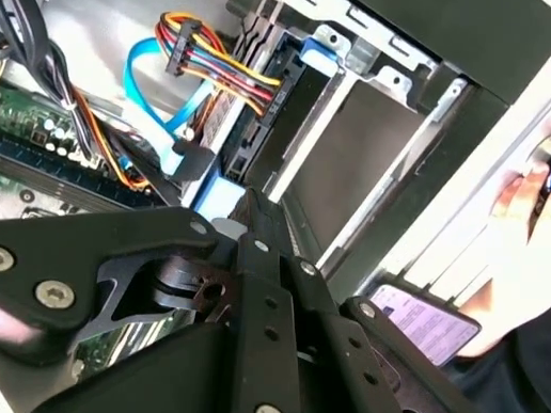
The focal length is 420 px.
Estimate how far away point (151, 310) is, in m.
0.11
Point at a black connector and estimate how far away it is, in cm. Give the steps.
Position in the image: (190, 28)
Endpoints: (173, 74), (193, 21)
Apparent size = √((193 − 173)² + (74 − 21)²) = 57 px
True size ≈ 2.3 cm
Depth = focal length × true size ÷ apparent size = 420 × 2.3 ÷ 57 = 16.9 cm
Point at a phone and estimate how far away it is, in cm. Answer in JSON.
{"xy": [439, 332], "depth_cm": 49.1}
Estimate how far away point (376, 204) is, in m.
0.21
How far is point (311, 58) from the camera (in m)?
0.18
